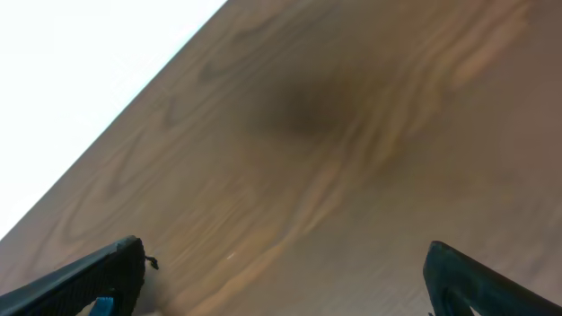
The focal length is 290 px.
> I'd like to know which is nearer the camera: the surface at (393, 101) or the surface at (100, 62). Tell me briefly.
The surface at (393, 101).
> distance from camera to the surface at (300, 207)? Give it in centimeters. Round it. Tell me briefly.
33 centimeters, roughly.
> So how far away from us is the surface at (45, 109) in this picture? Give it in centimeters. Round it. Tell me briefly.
The camera is 39 centimeters from the surface at (45, 109).
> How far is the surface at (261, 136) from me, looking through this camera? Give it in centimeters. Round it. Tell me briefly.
It's roughly 37 centimeters from the lens.
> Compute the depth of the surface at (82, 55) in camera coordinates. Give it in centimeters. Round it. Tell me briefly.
Estimated at 37 centimeters.
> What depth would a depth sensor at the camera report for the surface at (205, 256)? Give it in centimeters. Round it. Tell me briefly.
36 centimeters, roughly.
